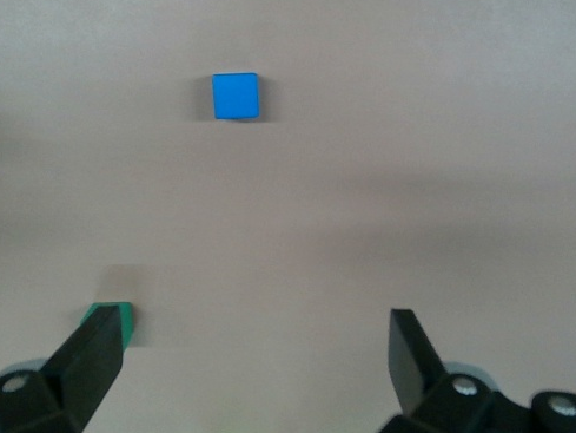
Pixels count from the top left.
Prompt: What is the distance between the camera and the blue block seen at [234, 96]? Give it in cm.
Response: Along the camera's viewing axis, the blue block seen at [234, 96] is 51.3 cm out.

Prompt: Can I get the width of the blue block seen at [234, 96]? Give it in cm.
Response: In reality, the blue block seen at [234, 96] is 5.1 cm wide.

